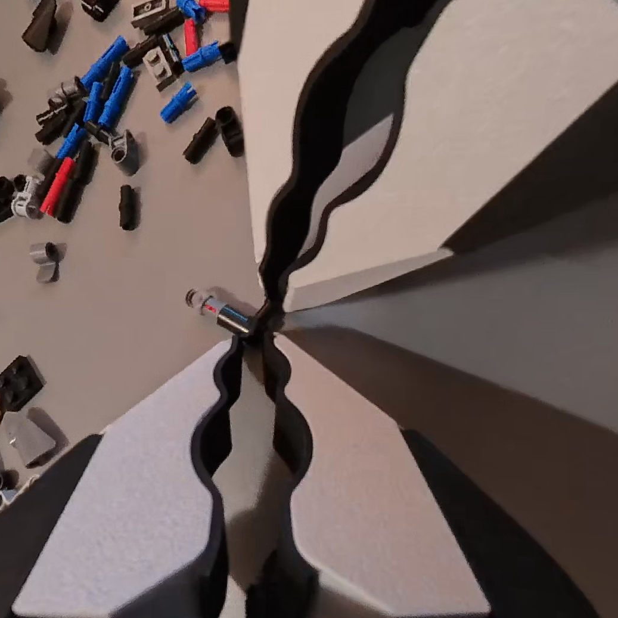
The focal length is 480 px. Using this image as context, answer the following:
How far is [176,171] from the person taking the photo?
18.4cm

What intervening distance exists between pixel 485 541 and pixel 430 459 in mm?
19

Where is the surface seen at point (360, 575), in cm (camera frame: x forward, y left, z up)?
(6.4, -0.7, -3.8)

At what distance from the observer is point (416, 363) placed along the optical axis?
142 millimetres

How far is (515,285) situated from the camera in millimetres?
143

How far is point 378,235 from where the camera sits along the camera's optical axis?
10.6 centimetres

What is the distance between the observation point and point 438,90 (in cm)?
8.6

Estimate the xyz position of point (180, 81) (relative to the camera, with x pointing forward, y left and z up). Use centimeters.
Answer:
(19.6, 5.0, 8.4)

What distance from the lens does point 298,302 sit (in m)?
0.140

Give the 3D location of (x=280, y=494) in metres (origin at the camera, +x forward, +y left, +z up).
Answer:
(0.137, 0.009, -0.056)

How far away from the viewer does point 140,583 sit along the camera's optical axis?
0.059 m

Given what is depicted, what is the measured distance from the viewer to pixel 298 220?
13.1 cm

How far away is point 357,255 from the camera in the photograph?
4.40 inches
